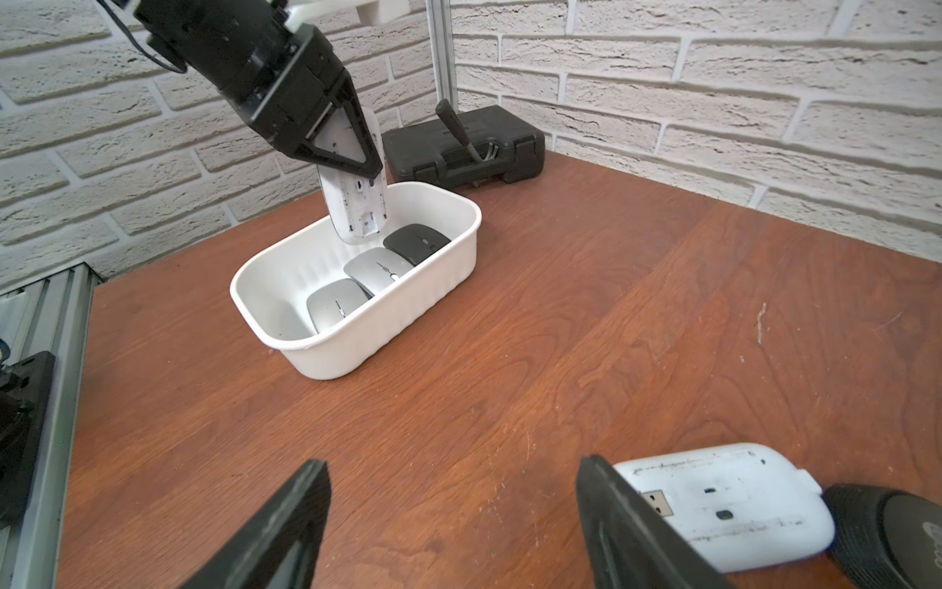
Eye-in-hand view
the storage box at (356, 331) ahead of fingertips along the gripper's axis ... 7 in
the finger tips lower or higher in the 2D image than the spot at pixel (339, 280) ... lower
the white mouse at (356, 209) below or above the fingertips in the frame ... above
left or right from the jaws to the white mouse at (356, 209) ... left
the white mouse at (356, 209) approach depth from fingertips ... 10 in
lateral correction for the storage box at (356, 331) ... 3 in to the left
